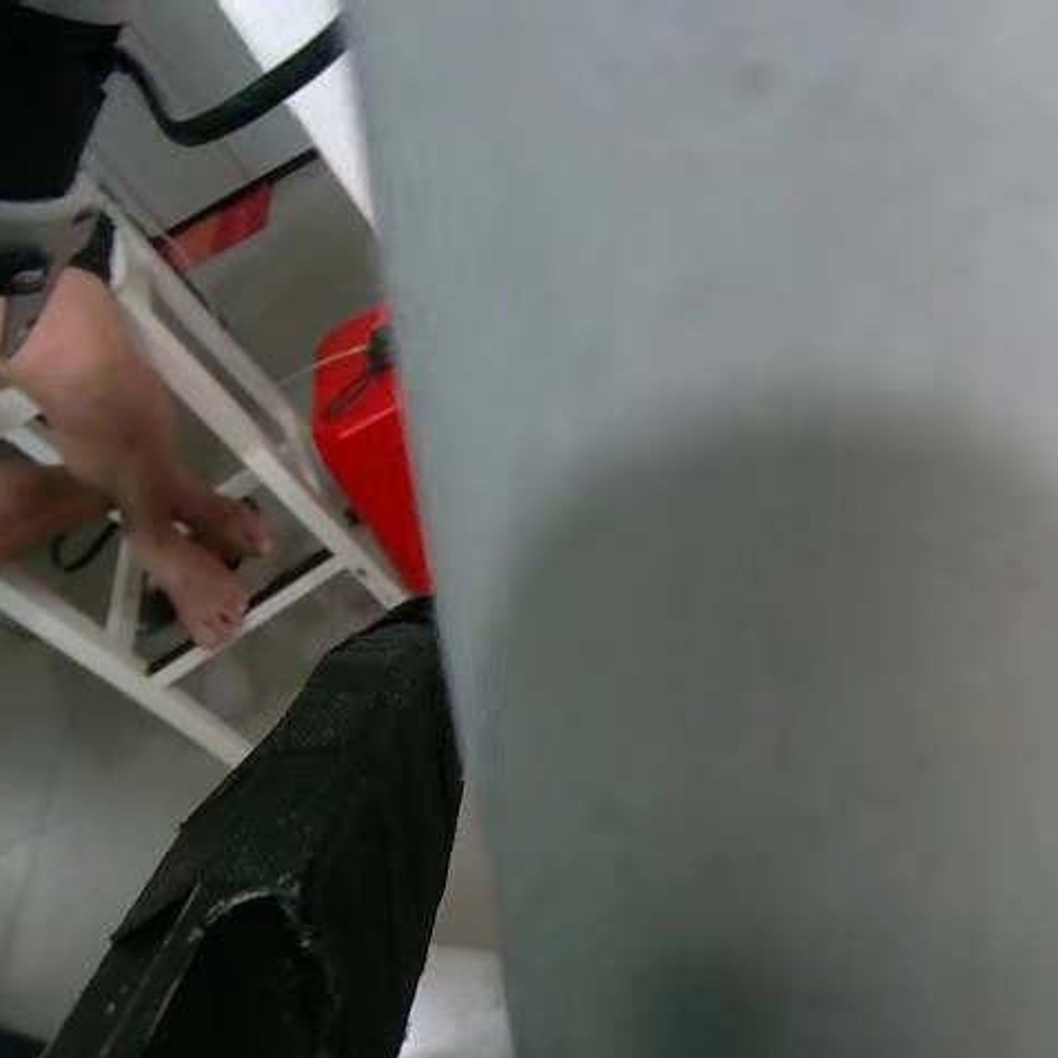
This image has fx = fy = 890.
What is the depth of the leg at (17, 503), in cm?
93.9
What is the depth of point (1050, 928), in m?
0.067
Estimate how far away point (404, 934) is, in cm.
7.3
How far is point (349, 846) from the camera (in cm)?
6.4
